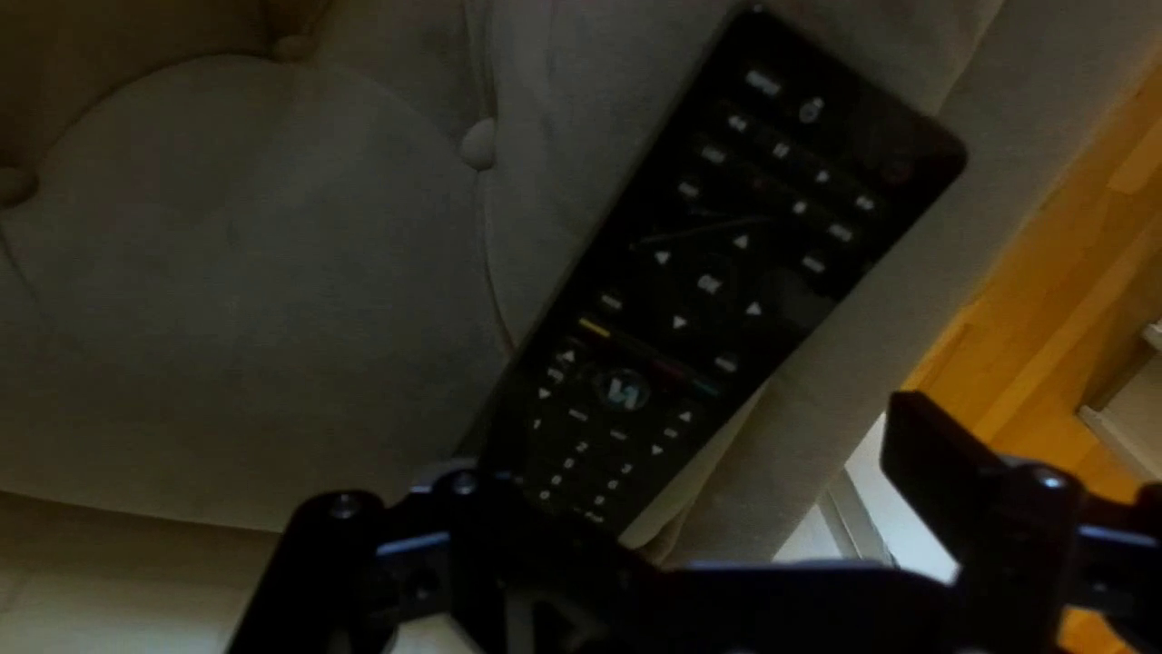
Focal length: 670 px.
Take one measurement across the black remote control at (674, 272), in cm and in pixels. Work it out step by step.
Actual span ≈ 5.4 cm
Opposite edges: (602, 225), (793, 351)
Span in pixels = sqrt((793 - 602)^2 + (351 - 225)^2) = 229 px
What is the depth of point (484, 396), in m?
0.216
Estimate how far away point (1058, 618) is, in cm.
7.6
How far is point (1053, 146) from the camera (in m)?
0.192
